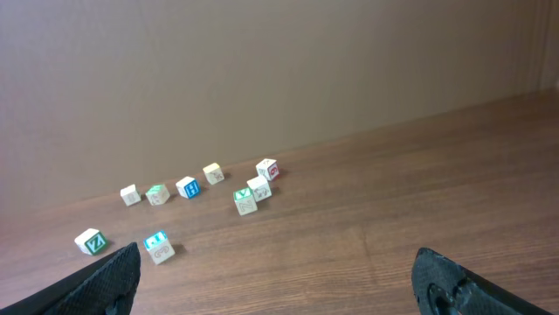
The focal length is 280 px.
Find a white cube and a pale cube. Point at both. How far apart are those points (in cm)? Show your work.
White cube: at (258, 185), depth ≈ 47.0 cm
Pale cube: at (158, 195), depth ≈ 55.5 cm
Offset in the image plane ≈ 20.5 cm
Depth offset = 55.5 - 47.0 = 8.5 cm
Total distance = √(offset in the image plane² + depth offset²) = √(20.5² + 8.5²) = 22.2 cm
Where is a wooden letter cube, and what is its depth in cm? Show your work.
Position in the image: (160, 249)
Opposite edges: (152, 235), (165, 259)
Size in the image = √((165 - 152)² + (259 - 235)²) = 27 px
Physical size ≈ 3.9 cm
Depth = focal length · physical size / size in the image = 280 · 3.9 / 27 = 40.4 cm
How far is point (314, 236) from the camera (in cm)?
36.7
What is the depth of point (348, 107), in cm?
60.1
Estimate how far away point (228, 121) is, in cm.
61.5
